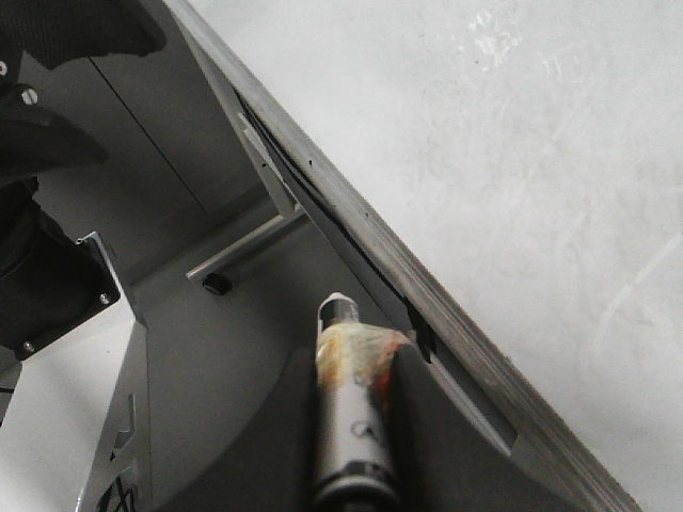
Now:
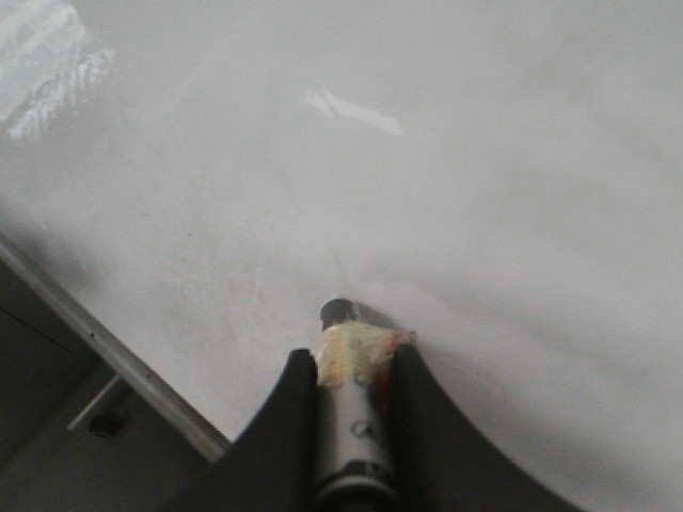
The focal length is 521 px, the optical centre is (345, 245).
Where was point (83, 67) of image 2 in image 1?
out of view
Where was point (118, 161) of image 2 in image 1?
out of view
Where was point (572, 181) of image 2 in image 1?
out of view
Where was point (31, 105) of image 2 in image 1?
out of view
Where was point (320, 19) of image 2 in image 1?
out of view
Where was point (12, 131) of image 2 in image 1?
out of view
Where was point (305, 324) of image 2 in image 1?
[618, 186]
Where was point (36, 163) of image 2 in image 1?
out of view
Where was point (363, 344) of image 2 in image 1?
moved
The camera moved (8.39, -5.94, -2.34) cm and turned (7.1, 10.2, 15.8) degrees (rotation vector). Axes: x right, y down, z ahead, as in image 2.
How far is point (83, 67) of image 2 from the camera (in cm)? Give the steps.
Same point in image 1: out of view, so can't triangulate
Depth ≈ 33.9 cm
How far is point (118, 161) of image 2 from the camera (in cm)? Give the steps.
Same point in image 1: out of view, so can't triangulate
Depth ≈ 32.9 cm
